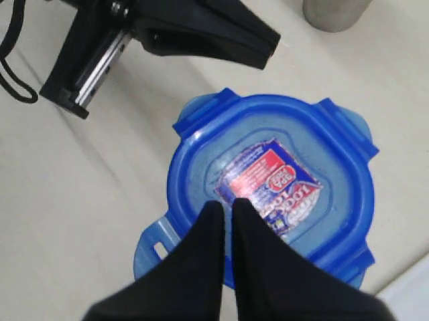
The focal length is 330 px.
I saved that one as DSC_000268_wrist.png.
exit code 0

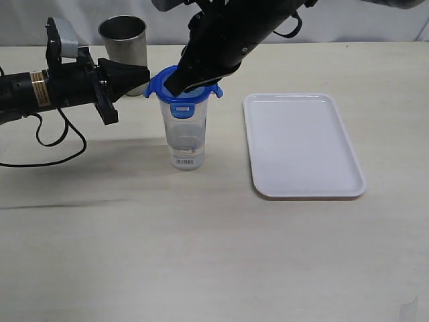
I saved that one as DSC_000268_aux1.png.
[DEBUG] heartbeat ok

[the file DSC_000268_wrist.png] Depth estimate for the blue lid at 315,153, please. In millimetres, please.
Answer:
Around 139 mm
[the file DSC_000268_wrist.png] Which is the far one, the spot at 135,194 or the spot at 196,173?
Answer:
The spot at 135,194
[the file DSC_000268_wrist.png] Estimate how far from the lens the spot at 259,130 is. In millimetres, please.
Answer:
Around 143 mm
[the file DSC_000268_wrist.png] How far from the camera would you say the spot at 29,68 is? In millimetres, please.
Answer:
Around 355 mm
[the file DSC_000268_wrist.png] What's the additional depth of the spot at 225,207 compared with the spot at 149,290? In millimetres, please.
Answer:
Around 74 mm
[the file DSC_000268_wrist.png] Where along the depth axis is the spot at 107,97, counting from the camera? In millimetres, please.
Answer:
Around 338 mm
